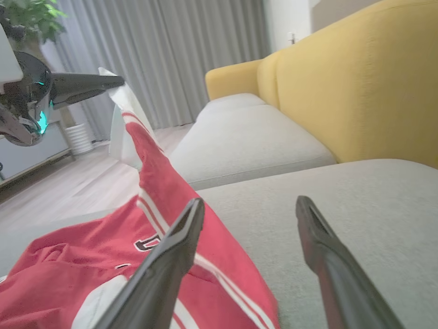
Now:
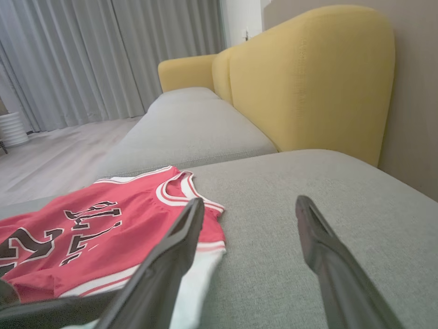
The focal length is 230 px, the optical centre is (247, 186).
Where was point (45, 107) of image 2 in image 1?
[106, 118]
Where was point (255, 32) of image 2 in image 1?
[303, 33]
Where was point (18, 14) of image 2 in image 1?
[83, 35]
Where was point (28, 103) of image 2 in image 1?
[92, 115]
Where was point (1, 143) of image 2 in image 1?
[70, 151]
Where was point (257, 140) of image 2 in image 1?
[314, 150]
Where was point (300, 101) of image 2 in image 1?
[365, 105]
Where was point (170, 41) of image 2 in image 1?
[216, 49]
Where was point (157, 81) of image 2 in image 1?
[203, 89]
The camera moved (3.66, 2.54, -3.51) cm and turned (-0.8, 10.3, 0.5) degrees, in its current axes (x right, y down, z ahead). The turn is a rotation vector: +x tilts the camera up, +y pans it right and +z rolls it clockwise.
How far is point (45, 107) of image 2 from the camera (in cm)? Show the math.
Match in image 1: (106, 118)
Lens distortion: too large to triangulate
Depth ≈ 317.2 cm
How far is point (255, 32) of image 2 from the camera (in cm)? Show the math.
Match in image 1: (303, 33)
Lens distortion: small
Without the rotation = (303, 33) rotated by (0.8, -10.3, -0.5) degrees = (260, 32)
Disparity in x = 260 - 255 = 5 px, too small to triangulate
Depth ≈ 185.6 cm
